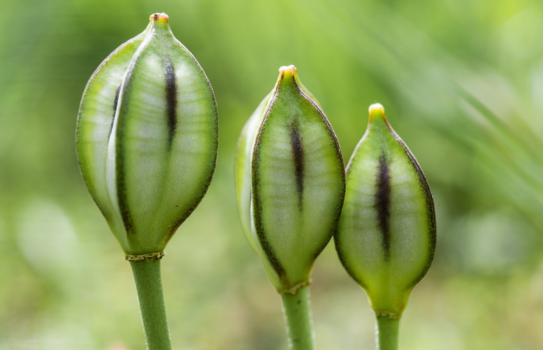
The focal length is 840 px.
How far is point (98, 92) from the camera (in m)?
0.115
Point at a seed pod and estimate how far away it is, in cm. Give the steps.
Position in the image: (147, 137)
Edge pixels: (141, 253), (156, 13)
Size in the image = √((156 − 141)² + (253 − 13)²) = 240 px
Actual size ≈ 3.2 cm
Depth = focal length × actual size ÷ size in the image = 840 × 3.2 ÷ 240 = 11.2 cm
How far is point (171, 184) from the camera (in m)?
0.112
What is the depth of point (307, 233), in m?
0.117
